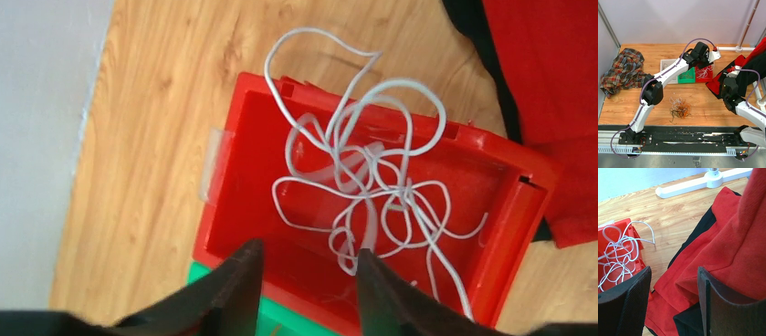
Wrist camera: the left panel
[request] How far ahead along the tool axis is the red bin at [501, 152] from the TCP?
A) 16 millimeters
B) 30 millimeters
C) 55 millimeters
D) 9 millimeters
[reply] C)
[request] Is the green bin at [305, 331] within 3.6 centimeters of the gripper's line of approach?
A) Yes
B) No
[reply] B)
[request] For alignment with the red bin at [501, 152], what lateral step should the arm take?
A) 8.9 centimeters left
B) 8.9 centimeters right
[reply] B)
